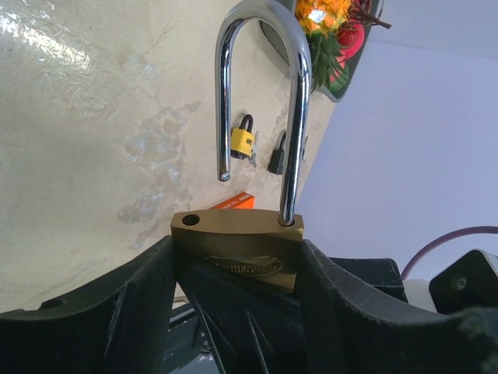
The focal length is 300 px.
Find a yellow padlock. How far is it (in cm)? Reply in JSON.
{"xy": [243, 139], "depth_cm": 45.7}
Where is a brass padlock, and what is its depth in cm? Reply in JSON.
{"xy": [254, 243], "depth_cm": 12.9}
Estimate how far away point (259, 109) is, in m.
0.51
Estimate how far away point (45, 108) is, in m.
0.24
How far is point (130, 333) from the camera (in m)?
0.08
